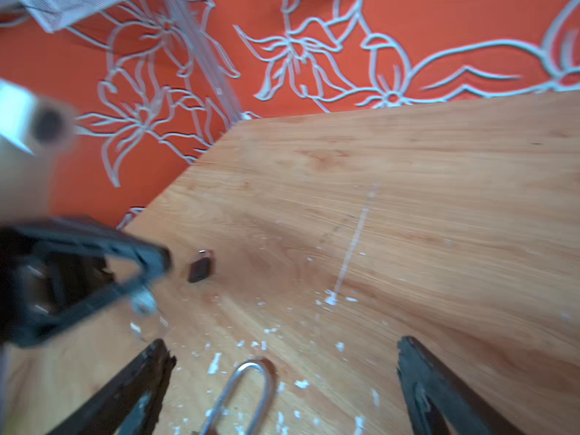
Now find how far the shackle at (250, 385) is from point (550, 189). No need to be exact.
about 338 mm
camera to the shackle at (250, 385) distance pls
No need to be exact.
about 237 mm
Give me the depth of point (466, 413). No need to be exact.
about 64 mm
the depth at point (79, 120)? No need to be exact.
about 536 mm
